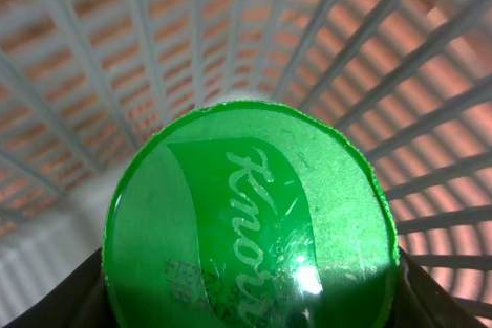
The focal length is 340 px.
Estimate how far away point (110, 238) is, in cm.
7.2
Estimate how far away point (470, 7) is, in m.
0.16
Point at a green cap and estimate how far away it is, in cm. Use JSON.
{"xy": [252, 243], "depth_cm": 7.3}
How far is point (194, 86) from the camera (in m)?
0.29
